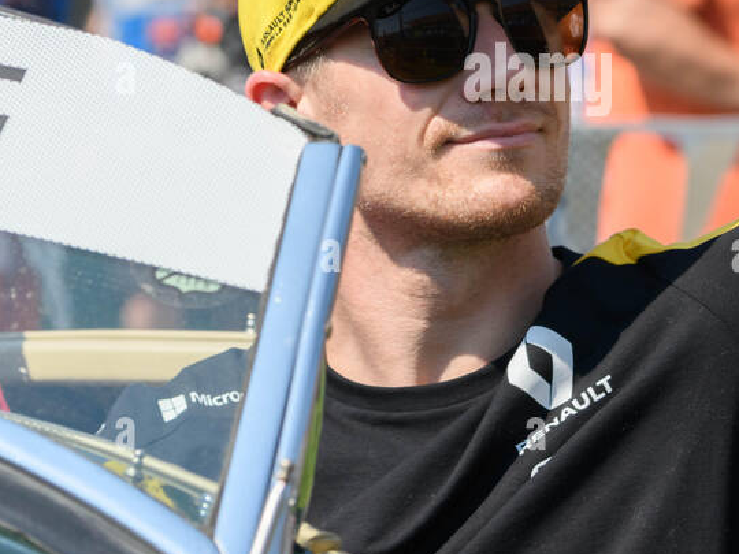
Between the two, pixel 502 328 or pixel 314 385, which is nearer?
pixel 314 385

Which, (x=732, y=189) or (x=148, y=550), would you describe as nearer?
(x=148, y=550)

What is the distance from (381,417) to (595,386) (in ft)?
0.75

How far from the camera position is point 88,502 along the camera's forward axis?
60.0 inches

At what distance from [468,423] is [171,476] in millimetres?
588

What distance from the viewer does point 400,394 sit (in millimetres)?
2155

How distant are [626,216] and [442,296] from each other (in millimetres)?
2132

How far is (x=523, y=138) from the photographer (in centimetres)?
215

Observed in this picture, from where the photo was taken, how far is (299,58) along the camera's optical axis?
88.2 inches

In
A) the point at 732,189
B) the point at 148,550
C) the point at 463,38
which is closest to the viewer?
the point at 148,550

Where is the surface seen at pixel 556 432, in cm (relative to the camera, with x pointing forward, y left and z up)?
(203, -18, -15)

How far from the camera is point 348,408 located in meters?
2.16

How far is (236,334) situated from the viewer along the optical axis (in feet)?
5.30

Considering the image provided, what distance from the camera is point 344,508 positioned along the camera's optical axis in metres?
2.05

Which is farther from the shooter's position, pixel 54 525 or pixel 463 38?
pixel 463 38

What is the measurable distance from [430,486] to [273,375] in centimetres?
52

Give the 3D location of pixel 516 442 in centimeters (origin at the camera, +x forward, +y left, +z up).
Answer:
(206, -14, -16)

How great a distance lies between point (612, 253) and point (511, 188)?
15cm

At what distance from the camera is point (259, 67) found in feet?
7.66

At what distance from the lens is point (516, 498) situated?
1.98 meters

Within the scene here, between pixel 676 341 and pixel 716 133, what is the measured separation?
7.53ft

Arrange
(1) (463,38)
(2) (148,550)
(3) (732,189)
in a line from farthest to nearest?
(3) (732,189), (1) (463,38), (2) (148,550)

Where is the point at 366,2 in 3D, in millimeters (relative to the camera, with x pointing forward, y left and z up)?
(2140, 4, 281)
